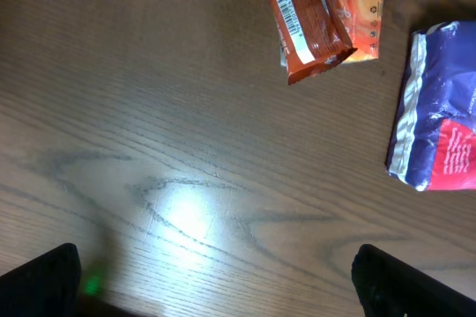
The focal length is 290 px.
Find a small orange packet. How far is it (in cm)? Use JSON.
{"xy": [317, 47], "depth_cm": 20.0}
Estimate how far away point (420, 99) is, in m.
0.24
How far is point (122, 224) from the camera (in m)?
0.30
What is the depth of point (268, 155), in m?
0.28
